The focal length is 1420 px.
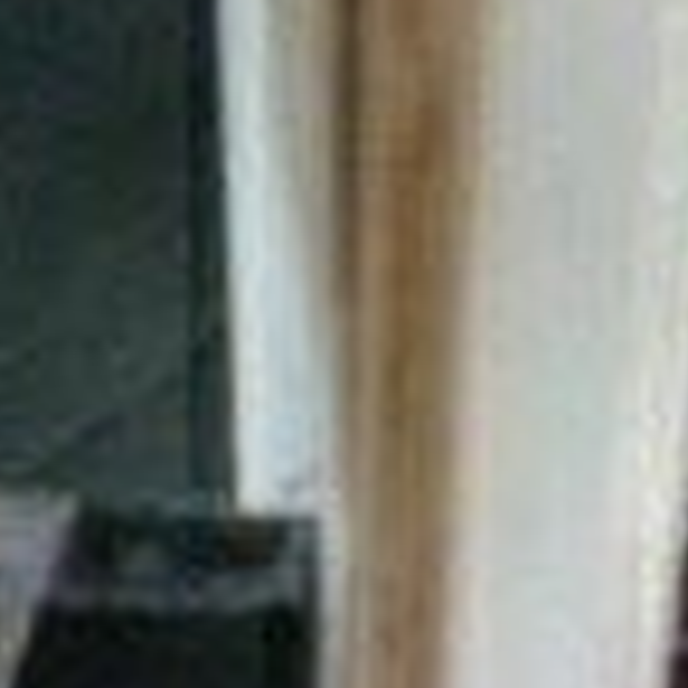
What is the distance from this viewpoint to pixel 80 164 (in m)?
0.475

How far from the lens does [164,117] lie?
0.464 meters

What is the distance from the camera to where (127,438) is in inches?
20.66

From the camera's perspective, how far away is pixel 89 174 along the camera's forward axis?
1.563ft

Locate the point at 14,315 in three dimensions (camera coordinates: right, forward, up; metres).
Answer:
(-0.116, 0.505, 0.010)

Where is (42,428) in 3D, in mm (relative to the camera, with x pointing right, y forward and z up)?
(-111, 527, -32)

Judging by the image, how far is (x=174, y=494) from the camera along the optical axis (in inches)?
21.06

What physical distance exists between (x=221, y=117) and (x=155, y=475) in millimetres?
144

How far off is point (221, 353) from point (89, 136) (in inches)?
3.44

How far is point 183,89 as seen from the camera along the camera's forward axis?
18.08 inches

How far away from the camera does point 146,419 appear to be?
520 millimetres

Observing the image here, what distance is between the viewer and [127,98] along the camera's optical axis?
0.463 metres

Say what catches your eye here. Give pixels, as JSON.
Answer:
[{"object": "book", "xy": [513, 287]}]

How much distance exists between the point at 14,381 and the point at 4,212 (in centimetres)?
6.7

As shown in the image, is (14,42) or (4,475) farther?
(4,475)

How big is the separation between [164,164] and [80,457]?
0.406 ft
